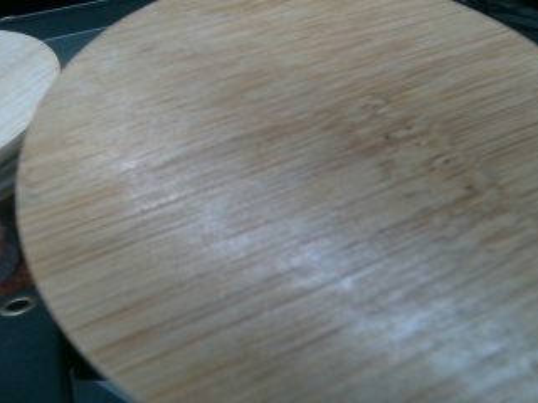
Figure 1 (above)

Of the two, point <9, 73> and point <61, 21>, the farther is point <61, 21>.
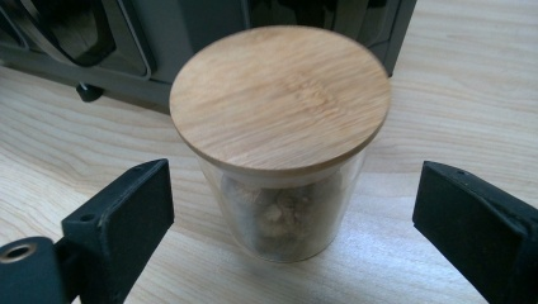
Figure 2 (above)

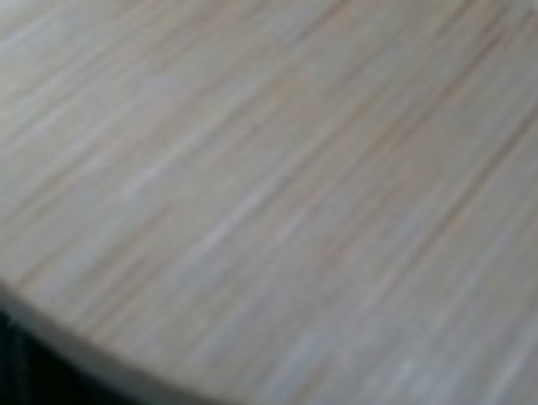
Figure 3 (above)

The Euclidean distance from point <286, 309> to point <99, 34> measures 2 cm.
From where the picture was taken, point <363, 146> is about 4 cm away.
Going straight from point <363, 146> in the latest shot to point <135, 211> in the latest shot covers 1 cm.
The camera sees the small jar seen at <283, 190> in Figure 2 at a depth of 9 cm.
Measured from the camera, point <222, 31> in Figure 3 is 4 cm away.
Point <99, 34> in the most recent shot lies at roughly 4 cm from the camera.
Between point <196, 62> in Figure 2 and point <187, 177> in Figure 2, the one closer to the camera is point <196, 62> in Figure 2.
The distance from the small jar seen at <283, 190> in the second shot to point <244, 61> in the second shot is 5 cm.
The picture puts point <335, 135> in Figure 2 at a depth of 7 cm.
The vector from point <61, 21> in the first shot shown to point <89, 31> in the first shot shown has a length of 2 cm.
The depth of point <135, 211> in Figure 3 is 3 cm.
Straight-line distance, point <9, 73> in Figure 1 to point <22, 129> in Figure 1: 3 cm.
